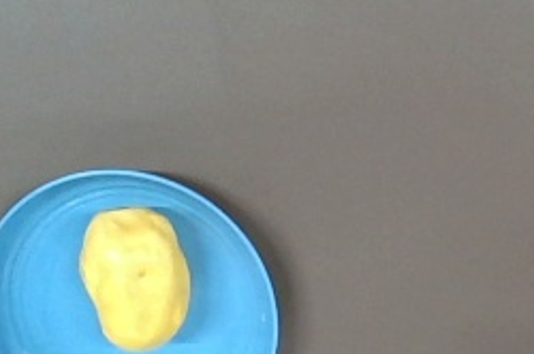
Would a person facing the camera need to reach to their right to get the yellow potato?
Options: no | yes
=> yes
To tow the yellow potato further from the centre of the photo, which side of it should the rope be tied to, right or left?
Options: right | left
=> left
